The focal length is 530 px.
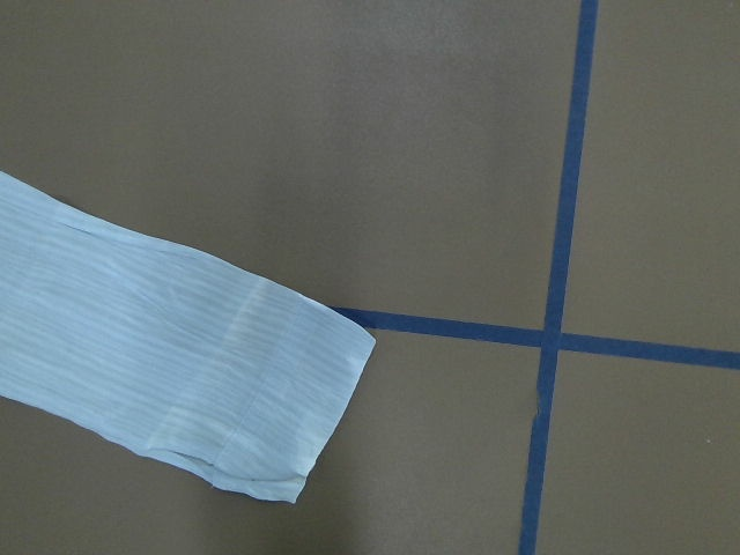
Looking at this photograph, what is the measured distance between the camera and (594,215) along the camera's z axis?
312 mm

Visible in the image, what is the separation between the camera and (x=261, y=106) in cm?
31.3

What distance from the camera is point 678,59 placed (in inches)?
12.22

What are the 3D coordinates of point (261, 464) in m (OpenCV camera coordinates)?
(-0.063, 0.109, 0.309)

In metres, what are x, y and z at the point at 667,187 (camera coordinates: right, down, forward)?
(0.173, -0.051, 0.311)

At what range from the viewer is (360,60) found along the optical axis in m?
0.313

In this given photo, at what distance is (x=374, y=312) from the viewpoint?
12.33 inches

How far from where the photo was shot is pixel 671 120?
0.311 m

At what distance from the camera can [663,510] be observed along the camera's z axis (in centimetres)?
31.2

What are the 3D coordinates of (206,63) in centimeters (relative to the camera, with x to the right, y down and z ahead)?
(-9.7, -12.5, 31.4)

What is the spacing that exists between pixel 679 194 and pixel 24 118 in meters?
0.388

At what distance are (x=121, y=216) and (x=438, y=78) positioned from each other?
0.203 metres

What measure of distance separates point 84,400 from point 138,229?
10.4 cm

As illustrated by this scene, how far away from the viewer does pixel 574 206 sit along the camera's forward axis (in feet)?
1.021

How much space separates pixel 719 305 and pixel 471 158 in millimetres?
169

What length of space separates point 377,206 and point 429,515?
184 millimetres

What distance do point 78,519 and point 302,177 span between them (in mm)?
242

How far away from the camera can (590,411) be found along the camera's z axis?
31.2cm
